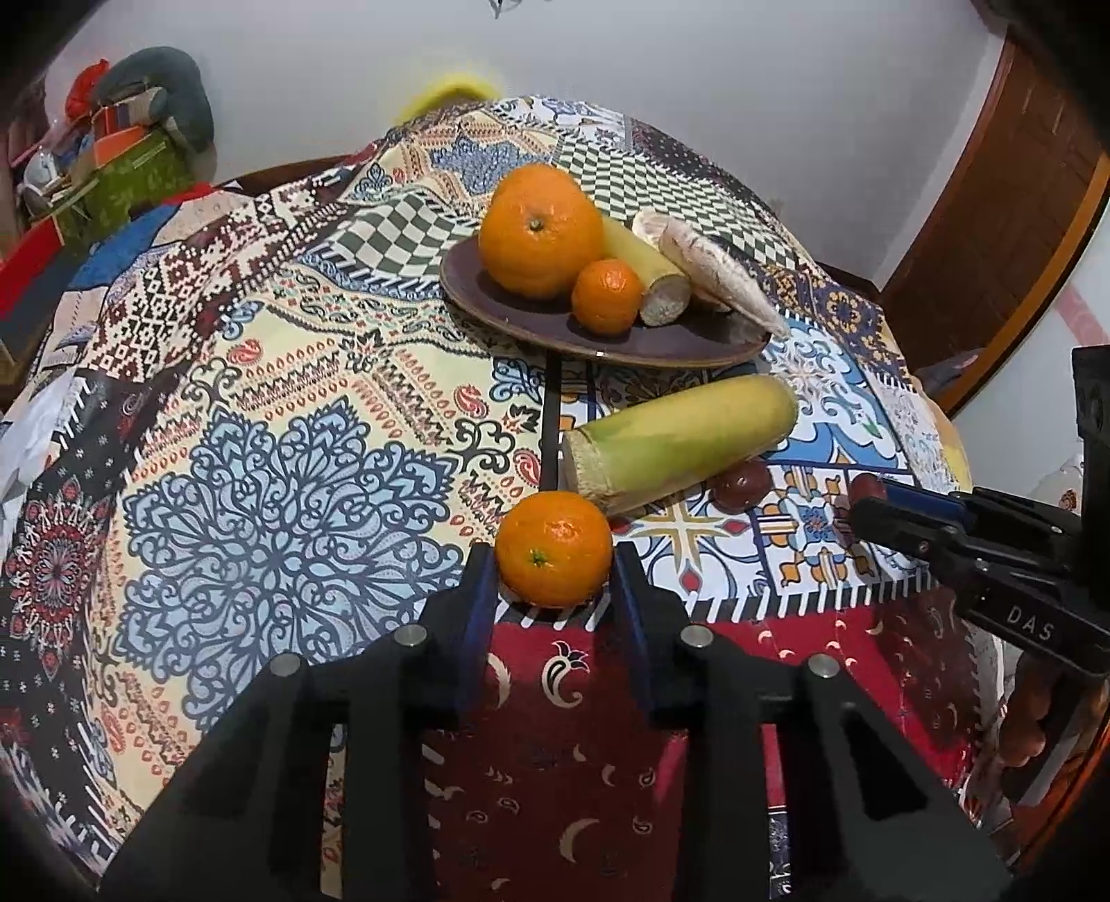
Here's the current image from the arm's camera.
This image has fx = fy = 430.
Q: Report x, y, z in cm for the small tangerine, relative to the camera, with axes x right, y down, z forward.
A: (-0.1, 2.7, 11.0)
